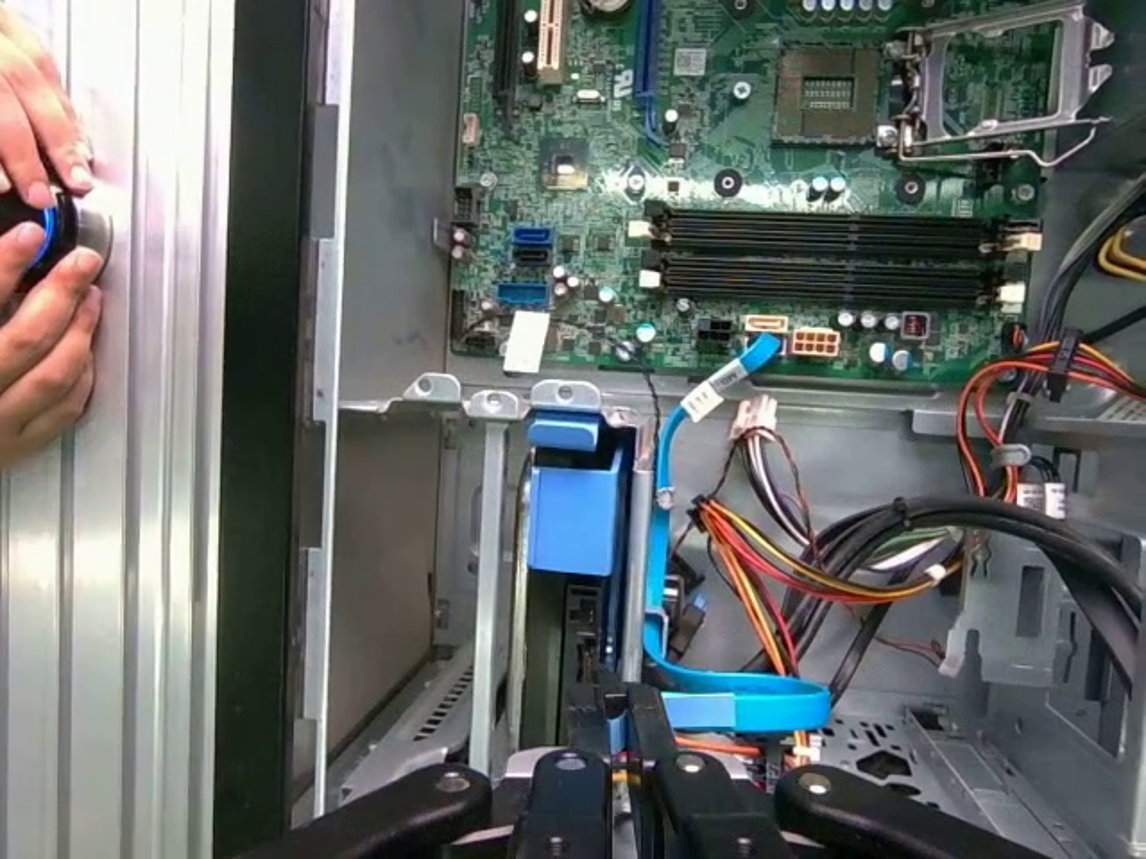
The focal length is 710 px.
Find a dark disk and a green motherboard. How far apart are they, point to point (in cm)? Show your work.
Dark disk: pixel (729, 183), depth ≈ 30.3 cm
Green motherboard: pixel (683, 187), depth ≈ 30.6 cm
Difference across the image ≈ 2.0 cm
Depth difference = 30.6 - 30.3 = 0.3 cm
Total distance = sqrt(difference across the image^2 + depth difference^2) = sqrt(2.0^2 + 0.3^2) = 2.0 cm
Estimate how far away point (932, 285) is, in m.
0.290
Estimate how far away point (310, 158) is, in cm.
16.9
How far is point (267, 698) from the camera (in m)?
0.175
